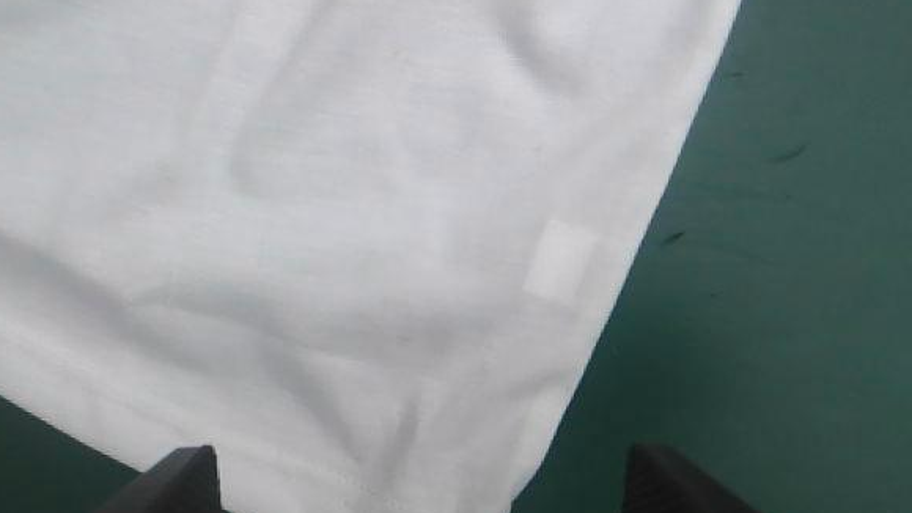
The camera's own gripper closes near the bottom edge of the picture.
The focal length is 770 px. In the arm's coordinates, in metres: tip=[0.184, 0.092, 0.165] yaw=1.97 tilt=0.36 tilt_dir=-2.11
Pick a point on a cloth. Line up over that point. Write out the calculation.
Cloth: pixel (305, 216)
Going straight down, the gripper lands at: (480, 396)
Gap right in the picture: about -0.048 m
Gap up in the picture: about 0.046 m
Picture right, in the arm's axes = (cos(yaw), sin(yaw)) = (cos(1.97), sin(1.97)) = (-0.389, 0.921)
Picture up, in the arm's axes = (-sin(yaw), cos(yaw)) = (-0.921, -0.389)
Move = gap right * picture right + gap up * picture up = -0.048 * (-0.389, 0.921) + 0.046 * (-0.921, -0.389) = (-0.024, -0.062) m
Target = tip + move = (0.184, 0.092) + (-0.024, -0.062) = (0.160, 0.030) m
Length of the move = sqrt((-0.024)^2 + (-0.062)^2) = 0.066 m
Lined up to begin with (within 0.02 m)? 0.066 >= 0.02, so no
